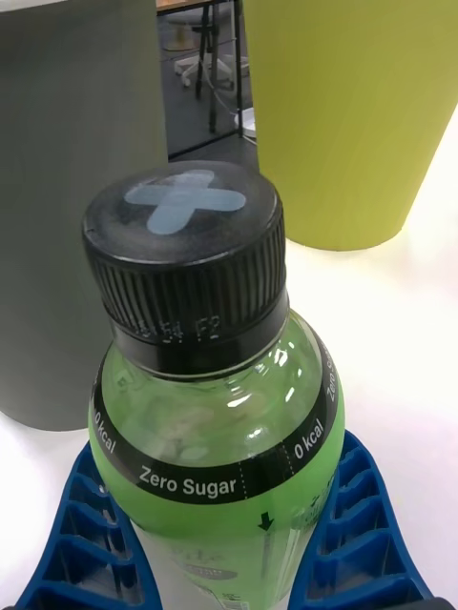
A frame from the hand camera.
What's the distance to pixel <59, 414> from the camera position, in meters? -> 0.243 meters
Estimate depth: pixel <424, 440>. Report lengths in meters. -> 0.239 meters
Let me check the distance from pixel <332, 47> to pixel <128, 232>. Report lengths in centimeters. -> 24.7 centimeters
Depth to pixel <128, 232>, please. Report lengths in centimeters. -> 7.3 centimeters
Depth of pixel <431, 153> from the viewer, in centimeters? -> 32.6 centimeters
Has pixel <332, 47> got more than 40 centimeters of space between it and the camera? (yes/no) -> No
